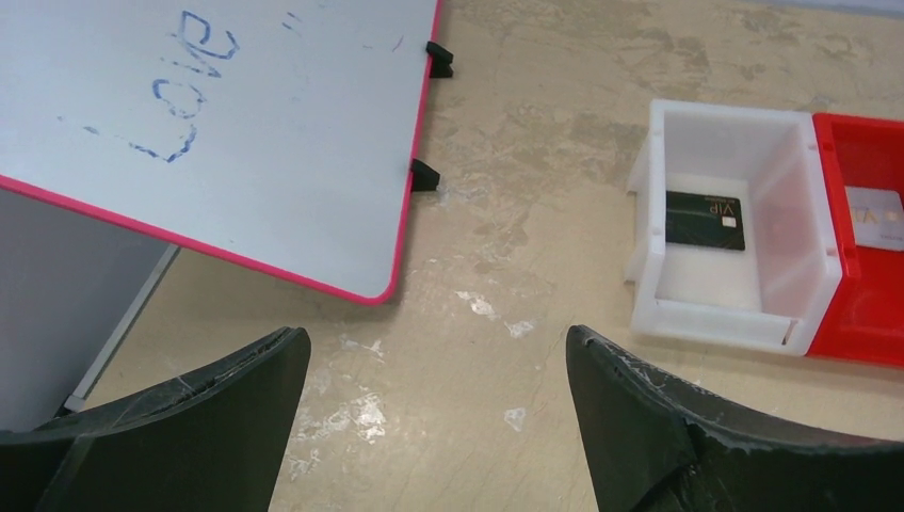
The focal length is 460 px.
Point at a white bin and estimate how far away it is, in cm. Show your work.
Pixel: (745, 298)
Edge pixels: (724, 344), (745, 108)
Size in the image = √((745 - 724)² + (344 - 108)²) = 237 px
True size ≈ 18.4 cm
Depth = focal length · true size / size in the image = 460 · 18.4 / 237 = 35.7 cm
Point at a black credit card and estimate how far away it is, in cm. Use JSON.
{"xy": [705, 224], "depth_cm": 39.5}
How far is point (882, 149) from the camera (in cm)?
35.7
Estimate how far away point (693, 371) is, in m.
0.346
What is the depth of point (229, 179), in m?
0.304
